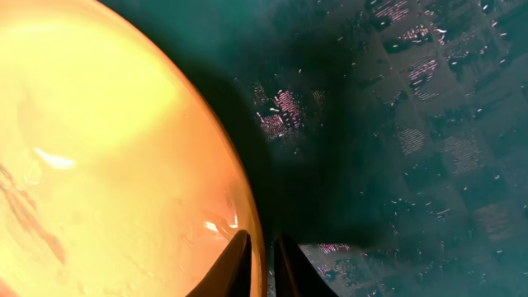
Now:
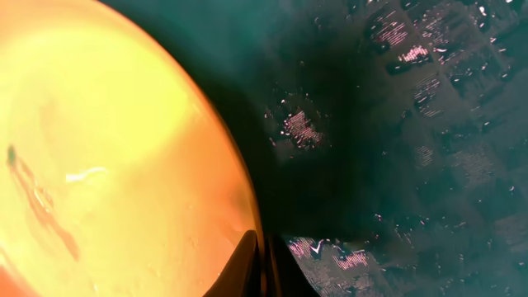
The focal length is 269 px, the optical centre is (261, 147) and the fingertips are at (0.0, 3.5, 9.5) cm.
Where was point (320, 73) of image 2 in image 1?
[315, 48]
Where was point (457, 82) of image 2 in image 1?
[455, 65]
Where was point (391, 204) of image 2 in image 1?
[378, 188]
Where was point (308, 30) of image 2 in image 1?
[307, 0]
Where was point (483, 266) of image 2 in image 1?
[462, 252]
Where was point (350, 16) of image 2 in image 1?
out of view
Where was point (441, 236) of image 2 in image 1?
[425, 222]
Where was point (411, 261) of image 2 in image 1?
[393, 247]
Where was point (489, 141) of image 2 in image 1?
[480, 128]
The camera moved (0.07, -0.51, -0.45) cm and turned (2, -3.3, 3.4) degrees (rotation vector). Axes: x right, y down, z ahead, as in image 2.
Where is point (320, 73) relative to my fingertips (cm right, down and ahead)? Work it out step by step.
In image 1: (315, 48)
Lens distortion: small
Without the rotation = (315, 48) rotated by (-2, 3.3, -3.4) degrees = (325, 54)
Parallax in y = 54 - 73 = -19 px
Pixels from centre = 54 - 147 = -93 px
Depth = (focal length * move down - pixels from centre * move ahead) / parallax = (269 * (-0.51) - (-93) * (-0.45)) / (-19) = (-137.19 - 41.85) / (-19) = -179.04 / (-19) = 9.4 cm
Right of the camera = (x - centre x) * depth / focal length = (320 - 261) * 9.4 / 269 = 2.1 cm
Down from the camera = (y - centre y) * depth / focal length = (73 - 147) * 9.4 / 269 = -2.6 cm
From the fingertips = (right, down, depth) - fingertips = (2.1, -2.6, 9.4) - (0.0, 3.5, 9.5) = (2.1, -6.1, -0.1) cm
Would the fingertips close on that exact spot? no
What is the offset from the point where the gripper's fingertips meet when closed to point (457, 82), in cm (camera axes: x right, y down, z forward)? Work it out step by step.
In image 1: (455, 65)
Lens distortion: small
Without the rotation = (455, 65) rotated by (-2, 3.3, -3.4) degrees = (472, 60)
Parallax in y = 60 - 82 = -22 px
Pixels from centre = 60 - 147 = -87 px
Depth = (focal length * move down - pixels from centre * move ahead) / parallax = (269 * (-0.51) - (-87) * (-0.45)) / (-22) = (-137.19 - 39.15) / (-22) = -176.34 / (-22) = 8.0 cm
Right of the camera = (x - centre x) * depth / focal length = (457 - 261) * 8.0 / 269 = 5.8 cm
Down from the camera = (y - centre y) * depth / focal length = (82 - 147) * 8.0 / 269 = -1.9 cm
From the fingertips = (right, down, depth) - fingertips = (5.8, -1.9, 8.0) - (0.0, 3.5, 9.5) = (5.8, -5.4, -1.5) cm
Would the fingertips close on that exact spot? no
